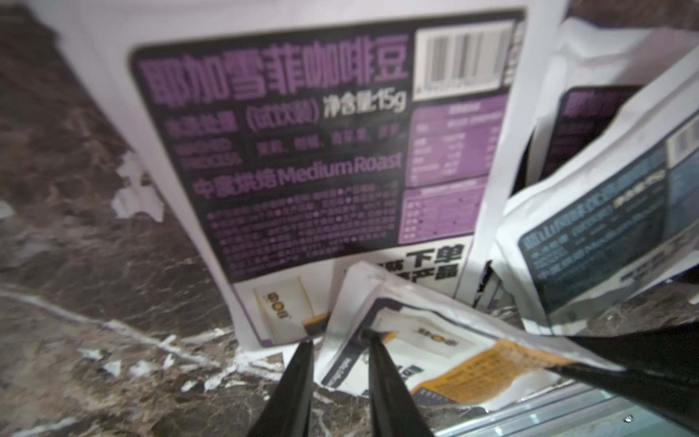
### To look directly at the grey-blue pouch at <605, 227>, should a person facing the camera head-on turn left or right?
left

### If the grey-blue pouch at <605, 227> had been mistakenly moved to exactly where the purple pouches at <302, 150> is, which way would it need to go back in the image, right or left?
right

